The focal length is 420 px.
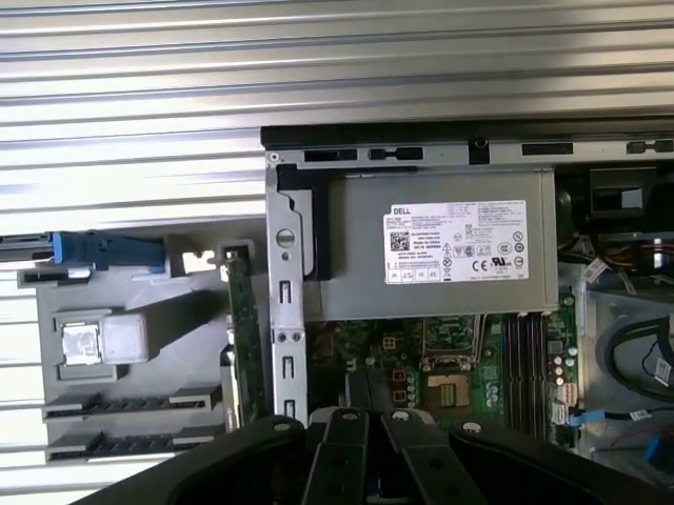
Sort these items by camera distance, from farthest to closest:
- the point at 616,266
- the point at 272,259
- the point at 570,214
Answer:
the point at 570,214, the point at 616,266, the point at 272,259

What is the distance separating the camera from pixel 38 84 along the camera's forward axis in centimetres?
37.7

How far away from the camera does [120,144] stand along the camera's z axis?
1.240 feet

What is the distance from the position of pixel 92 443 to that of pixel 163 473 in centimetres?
35.1

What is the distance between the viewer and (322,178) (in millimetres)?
214

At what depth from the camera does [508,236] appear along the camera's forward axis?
224 mm

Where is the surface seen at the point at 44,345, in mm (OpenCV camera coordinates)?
(-264, 79, 370)

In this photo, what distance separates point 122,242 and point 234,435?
0.714 ft

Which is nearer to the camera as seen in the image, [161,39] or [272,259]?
[272,259]

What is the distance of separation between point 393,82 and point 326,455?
0.355m

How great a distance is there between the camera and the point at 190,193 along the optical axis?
14.88 inches

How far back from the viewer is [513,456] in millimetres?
95

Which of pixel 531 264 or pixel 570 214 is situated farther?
pixel 570 214

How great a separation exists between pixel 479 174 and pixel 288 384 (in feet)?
0.490

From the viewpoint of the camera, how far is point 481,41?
37.7 centimetres

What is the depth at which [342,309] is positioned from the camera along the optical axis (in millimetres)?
223

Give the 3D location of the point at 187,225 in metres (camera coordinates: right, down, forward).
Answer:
(-0.135, -0.029, 0.374)

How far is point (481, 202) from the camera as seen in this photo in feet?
0.733

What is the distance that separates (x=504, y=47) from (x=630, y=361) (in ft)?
1.024

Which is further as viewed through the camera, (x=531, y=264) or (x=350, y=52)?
(x=350, y=52)

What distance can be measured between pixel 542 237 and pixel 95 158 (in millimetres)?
376

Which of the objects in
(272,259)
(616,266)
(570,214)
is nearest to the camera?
(272,259)

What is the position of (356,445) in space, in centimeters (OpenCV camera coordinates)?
(0.4, 4.3, 9.5)
